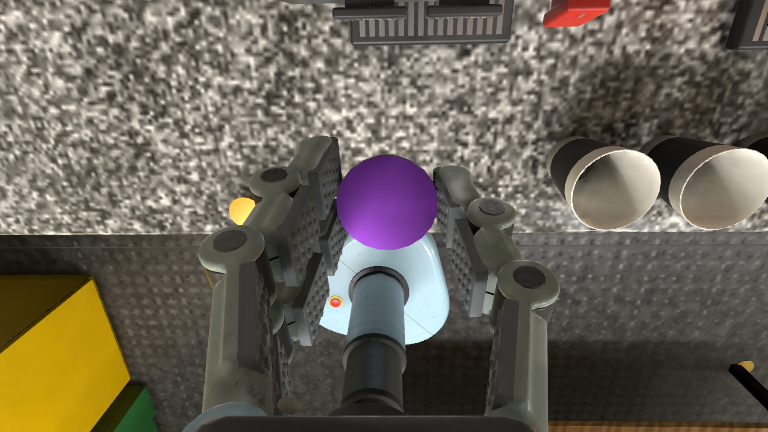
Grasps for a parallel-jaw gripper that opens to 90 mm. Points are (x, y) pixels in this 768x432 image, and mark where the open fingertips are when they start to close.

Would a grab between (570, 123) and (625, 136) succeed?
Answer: No

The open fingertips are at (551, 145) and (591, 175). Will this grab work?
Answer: Yes

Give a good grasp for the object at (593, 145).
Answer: [[542, 195], [609, 127]]

